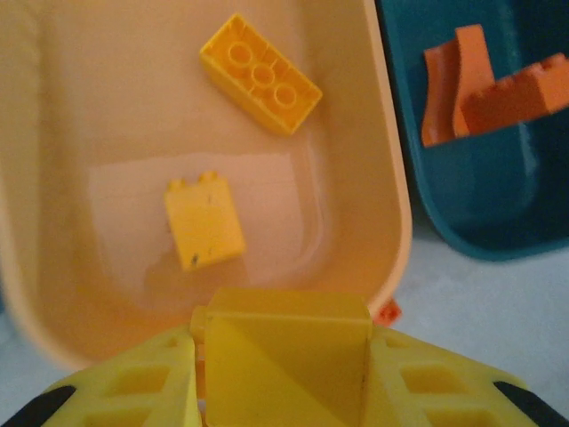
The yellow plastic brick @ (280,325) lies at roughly 74 mm from the camera.
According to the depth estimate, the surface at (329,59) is 191 mm from the camera.
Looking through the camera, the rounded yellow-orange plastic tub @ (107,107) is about 185 mm away.
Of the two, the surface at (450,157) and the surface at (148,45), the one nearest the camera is the surface at (148,45).
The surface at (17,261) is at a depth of 121 mm.
